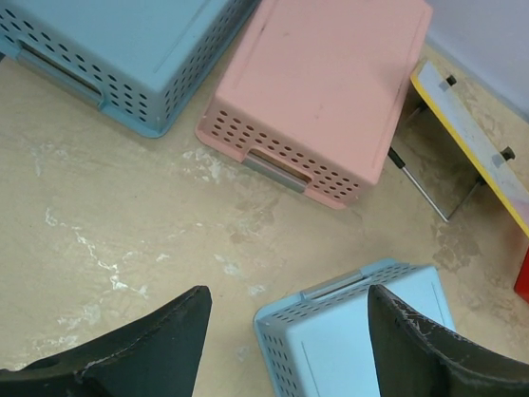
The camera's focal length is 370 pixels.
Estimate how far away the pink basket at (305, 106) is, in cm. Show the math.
Real size ~ 18.8 cm
Edges: (243, 37), (399, 115)
Size in pixels = sqrt((399 - 243)**2 + (115 - 37)**2) = 174 px
Depth = focal length * real size / size in pixels = 370 * 18.8 / 174 = 40.0 cm
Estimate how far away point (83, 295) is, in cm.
35.3
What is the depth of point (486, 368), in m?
0.07
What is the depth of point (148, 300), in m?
0.38
